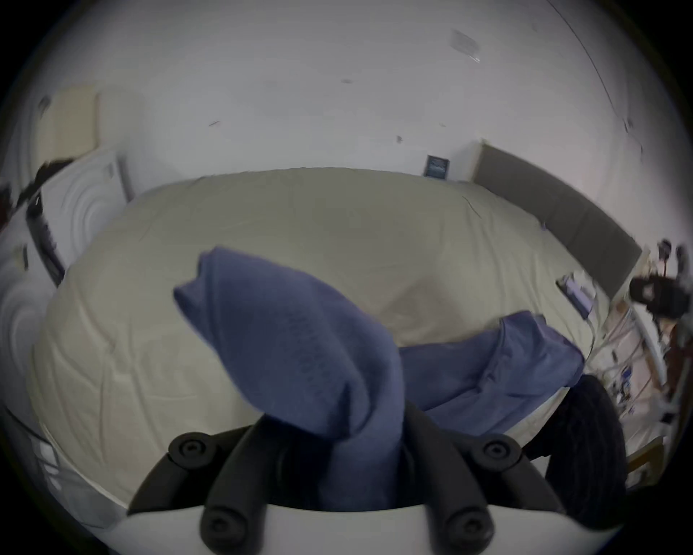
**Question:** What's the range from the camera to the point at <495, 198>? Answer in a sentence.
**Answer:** Along the camera's viewing axis, the point at <495, 198> is 66.0 centimetres out.

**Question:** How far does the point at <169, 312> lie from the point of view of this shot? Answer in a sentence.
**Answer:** The point at <169, 312> lies at roughly 25.5 centimetres from the camera.

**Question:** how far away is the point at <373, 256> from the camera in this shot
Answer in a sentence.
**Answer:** In this image, the depth of the point at <373, 256> is roughly 36.5 centimetres.

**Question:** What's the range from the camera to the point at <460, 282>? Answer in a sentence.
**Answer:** The camera is separated from the point at <460, 282> by 32.5 centimetres.

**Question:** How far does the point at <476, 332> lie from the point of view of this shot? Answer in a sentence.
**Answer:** From the lens, the point at <476, 332> is about 25.3 centimetres away.

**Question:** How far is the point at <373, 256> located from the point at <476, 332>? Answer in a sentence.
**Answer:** The vector from the point at <373, 256> to the point at <476, 332> has a length of 21.6 centimetres.

